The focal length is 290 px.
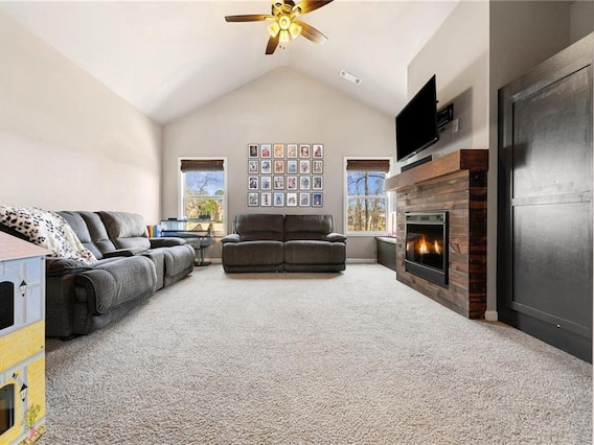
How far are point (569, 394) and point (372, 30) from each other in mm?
3751

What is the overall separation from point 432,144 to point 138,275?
3038 mm

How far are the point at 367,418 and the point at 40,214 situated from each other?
106 inches

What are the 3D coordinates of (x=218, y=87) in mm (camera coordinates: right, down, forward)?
(-1375, -2348, 5000)

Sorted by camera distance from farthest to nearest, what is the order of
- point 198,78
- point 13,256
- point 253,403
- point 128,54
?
point 198,78
point 128,54
point 253,403
point 13,256

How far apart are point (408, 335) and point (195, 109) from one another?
5135 mm

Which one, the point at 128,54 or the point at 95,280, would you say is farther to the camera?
the point at 128,54

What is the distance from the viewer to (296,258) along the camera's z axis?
4.32 metres

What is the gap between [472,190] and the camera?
2384 mm

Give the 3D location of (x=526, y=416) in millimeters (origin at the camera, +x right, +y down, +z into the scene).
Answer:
(898, 761, 1171)

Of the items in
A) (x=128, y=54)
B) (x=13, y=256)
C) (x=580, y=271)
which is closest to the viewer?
(x=13, y=256)

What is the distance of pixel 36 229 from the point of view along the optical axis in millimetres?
2075

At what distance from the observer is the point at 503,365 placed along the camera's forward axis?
1.60 metres

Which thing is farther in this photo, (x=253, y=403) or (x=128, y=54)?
(x=128, y=54)

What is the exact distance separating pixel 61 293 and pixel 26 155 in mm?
1583

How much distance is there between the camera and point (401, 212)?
12.3 ft

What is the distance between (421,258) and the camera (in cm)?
321

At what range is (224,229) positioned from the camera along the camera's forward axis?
5.45m

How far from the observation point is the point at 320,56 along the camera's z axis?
4.59 metres

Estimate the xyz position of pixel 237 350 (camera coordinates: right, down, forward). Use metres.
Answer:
(-0.35, 0.76, 1.72)

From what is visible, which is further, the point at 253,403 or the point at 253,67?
the point at 253,67

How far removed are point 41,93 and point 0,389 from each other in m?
2.92

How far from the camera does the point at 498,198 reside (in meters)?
2.38
